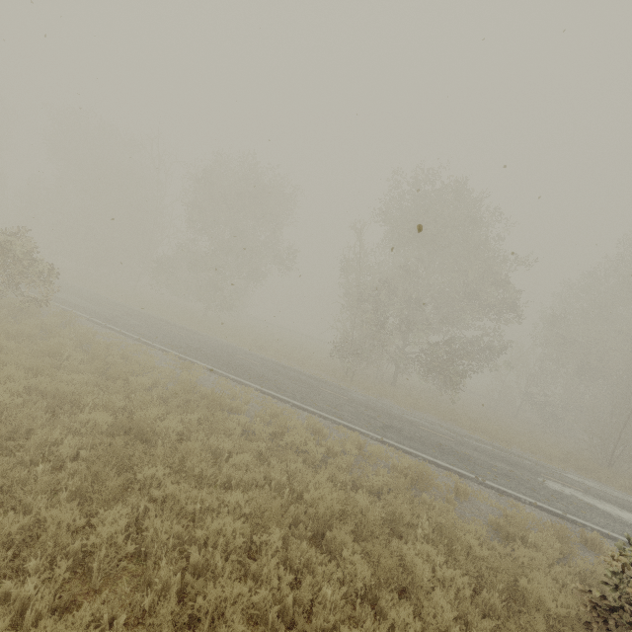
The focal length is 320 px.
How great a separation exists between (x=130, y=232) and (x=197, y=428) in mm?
30949

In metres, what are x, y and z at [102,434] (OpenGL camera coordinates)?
(-4.48, -2.49, -6.62)

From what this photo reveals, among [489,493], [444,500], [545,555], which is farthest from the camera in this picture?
[489,493]

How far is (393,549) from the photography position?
5520 millimetres

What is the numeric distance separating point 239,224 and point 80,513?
25.0 m

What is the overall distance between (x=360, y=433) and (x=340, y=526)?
587 cm

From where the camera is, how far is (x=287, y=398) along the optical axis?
494 inches

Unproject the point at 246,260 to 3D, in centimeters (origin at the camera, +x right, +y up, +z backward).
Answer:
(-644, 516, -2925)

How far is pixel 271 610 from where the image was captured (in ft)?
12.1

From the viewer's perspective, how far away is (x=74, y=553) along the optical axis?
3654 mm

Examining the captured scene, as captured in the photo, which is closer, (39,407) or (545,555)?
(39,407)

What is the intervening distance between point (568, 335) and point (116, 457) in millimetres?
33265

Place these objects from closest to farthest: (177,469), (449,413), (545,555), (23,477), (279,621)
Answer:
1. (279,621)
2. (23,477)
3. (177,469)
4. (545,555)
5. (449,413)

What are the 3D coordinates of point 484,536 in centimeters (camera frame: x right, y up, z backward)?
(355, -465, -666)

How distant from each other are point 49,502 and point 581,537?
12.1 meters

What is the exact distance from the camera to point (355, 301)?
74.4ft

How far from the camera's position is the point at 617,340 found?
26844mm

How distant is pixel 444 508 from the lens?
761cm

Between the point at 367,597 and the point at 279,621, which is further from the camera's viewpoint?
the point at 367,597

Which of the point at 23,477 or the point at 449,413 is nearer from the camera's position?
the point at 23,477

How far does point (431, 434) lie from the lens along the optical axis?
1382cm

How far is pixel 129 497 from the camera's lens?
464cm

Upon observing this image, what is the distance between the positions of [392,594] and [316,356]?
25361 millimetres
